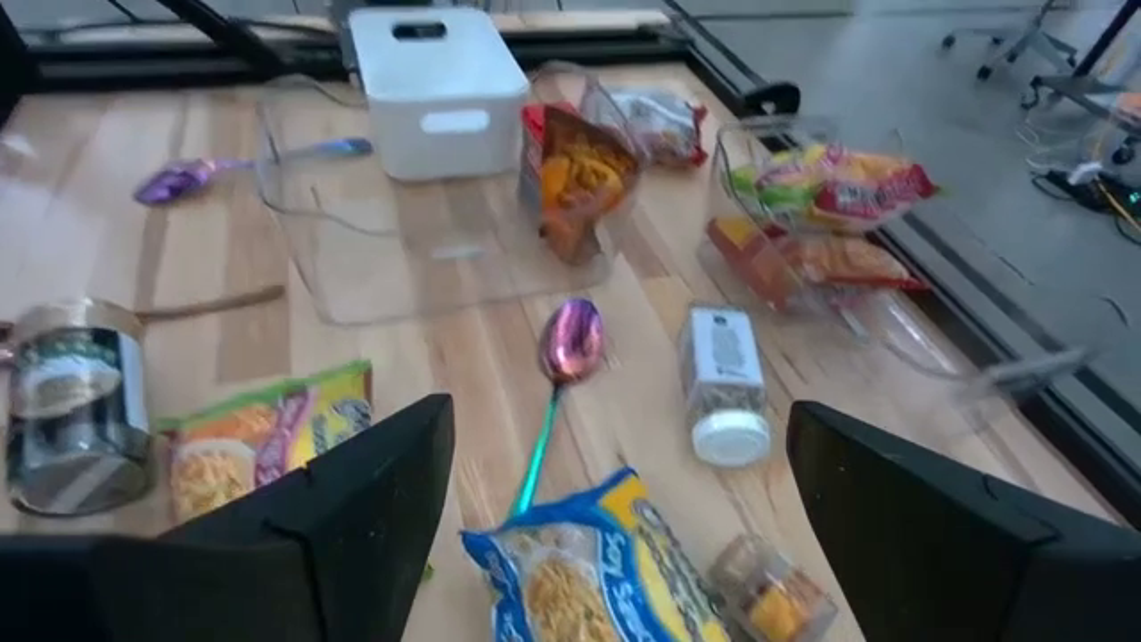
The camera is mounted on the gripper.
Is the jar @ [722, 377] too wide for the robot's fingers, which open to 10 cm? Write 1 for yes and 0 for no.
0
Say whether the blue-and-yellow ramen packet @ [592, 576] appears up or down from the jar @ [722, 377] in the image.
down
